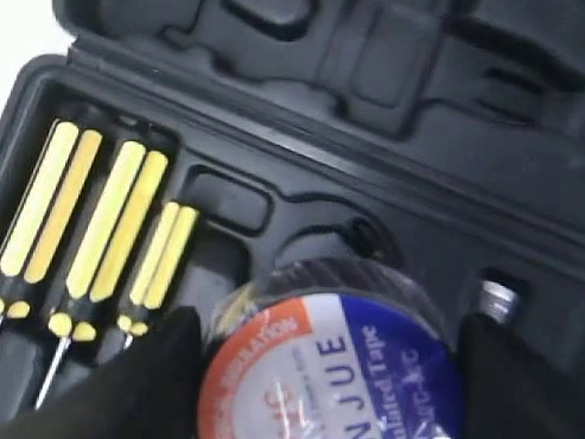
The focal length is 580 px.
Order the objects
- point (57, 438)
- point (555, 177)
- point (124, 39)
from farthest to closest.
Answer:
point (124, 39) > point (555, 177) > point (57, 438)

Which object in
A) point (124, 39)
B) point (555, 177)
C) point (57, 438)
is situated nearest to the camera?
point (57, 438)

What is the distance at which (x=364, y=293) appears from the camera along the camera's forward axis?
0.341ft

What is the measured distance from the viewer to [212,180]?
23.4 cm

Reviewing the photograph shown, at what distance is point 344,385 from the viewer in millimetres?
110

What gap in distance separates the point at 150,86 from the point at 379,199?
94 mm

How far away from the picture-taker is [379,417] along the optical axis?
0.366ft

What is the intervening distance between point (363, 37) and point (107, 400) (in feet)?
0.605

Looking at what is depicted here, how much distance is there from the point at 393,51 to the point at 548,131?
67 millimetres

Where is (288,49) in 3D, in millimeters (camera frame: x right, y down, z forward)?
(-1, -67, 230)

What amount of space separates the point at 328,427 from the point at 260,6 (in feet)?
0.532

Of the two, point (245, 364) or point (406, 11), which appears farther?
point (406, 11)

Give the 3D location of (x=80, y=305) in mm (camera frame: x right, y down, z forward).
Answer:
(-80, 32, 225)

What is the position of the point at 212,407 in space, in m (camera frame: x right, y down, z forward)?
(-0.015, 0.035, 0.110)

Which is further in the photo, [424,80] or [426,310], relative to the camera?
[424,80]

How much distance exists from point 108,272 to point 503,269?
145mm

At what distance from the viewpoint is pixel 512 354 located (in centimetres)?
9.6

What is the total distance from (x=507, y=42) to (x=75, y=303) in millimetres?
185

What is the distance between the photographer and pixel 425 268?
206 mm

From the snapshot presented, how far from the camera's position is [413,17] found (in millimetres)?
227

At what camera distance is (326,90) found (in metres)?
0.208

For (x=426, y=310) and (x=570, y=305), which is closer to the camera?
(x=426, y=310)

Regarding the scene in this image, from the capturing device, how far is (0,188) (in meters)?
0.226
